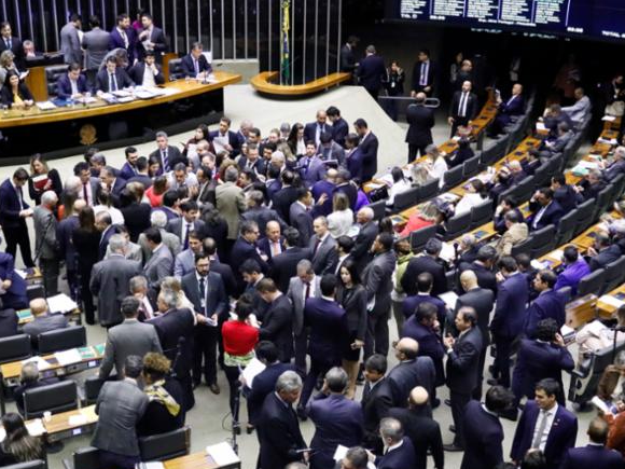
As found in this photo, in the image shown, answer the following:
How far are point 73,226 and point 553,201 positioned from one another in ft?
19.2

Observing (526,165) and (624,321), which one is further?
(526,165)

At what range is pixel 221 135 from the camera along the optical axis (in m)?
14.2

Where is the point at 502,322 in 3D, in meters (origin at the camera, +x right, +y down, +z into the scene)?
(1.79, 0.83, 9.40)

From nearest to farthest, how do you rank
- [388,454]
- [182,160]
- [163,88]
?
[388,454] → [182,160] → [163,88]

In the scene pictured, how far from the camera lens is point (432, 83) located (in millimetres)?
19155

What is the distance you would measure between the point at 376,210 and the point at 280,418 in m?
5.95

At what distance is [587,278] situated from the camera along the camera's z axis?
10.5 m

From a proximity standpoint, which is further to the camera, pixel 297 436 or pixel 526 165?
pixel 526 165

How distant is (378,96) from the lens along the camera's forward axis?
1915 cm

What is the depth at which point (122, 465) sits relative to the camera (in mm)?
7461

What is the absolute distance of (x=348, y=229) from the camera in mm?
10520

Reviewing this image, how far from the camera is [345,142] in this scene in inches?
557

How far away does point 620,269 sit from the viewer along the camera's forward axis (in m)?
11.2

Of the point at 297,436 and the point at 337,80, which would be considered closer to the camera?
the point at 297,436

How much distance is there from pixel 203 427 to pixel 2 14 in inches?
431

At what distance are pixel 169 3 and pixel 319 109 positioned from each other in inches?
148

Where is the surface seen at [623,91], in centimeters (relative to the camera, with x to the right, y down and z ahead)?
(532, -245, 1724)

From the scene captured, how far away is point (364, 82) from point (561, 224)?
730 centimetres

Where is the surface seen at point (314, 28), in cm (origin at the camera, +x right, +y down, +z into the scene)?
(3, -414, 2017)

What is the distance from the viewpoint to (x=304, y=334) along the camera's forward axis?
9.32 m

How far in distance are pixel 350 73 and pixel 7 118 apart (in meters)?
7.36

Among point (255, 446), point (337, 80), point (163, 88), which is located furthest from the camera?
point (337, 80)
